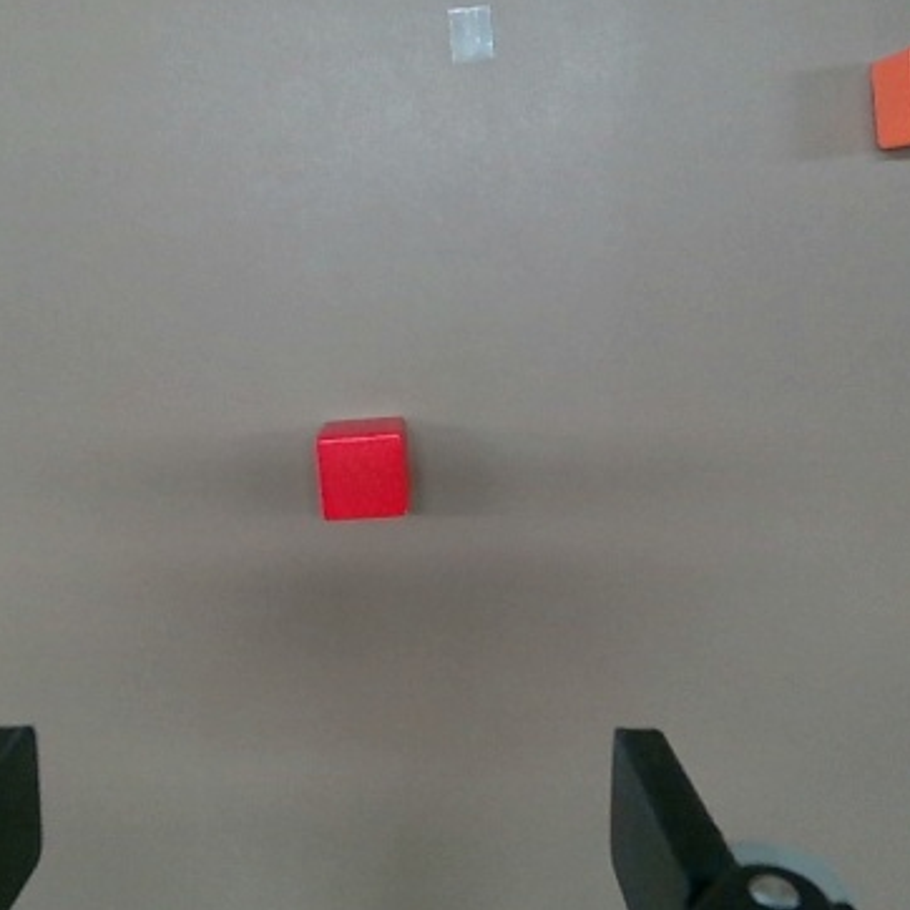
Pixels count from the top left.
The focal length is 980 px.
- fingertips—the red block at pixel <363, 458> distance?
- 38.3 cm.
